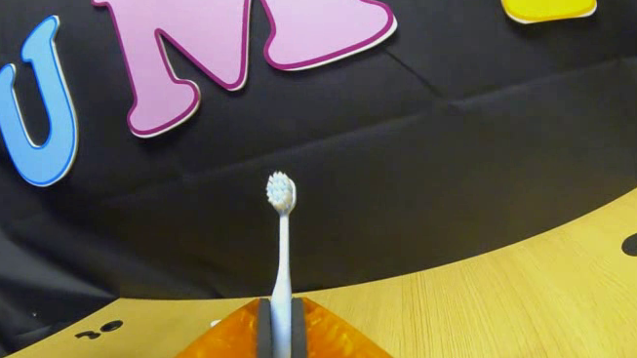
Input: i need the depth for the point at (23, 253)
[a] 167.3 centimeters
[b] 91.2 centimeters
[c] 49.7 centimeters
Output: c
Input: Depth estimate for the point at (506, 333), please.
[a] 21.0 centimeters
[b] 11.5 centimeters
Output: a
Input: Give the depth of the point at (198, 245) relative to the camera.
[a] 43.7 centimeters
[b] 9.4 centimeters
[c] 20.3 centimeters
Output: a
Input: How far are the point at (23, 253) and the point at (274, 43) from each other?
[a] 203.3 centimeters
[b] 127.7 centimeters
[c] 80.2 centimeters
Output: c
